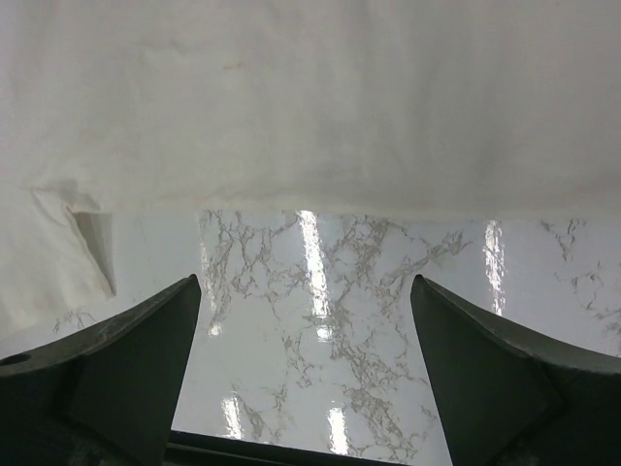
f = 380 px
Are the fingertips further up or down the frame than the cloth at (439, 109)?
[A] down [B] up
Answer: A
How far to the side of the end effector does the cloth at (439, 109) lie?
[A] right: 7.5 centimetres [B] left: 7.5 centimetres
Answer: A
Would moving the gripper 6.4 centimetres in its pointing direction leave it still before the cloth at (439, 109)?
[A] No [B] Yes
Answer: B
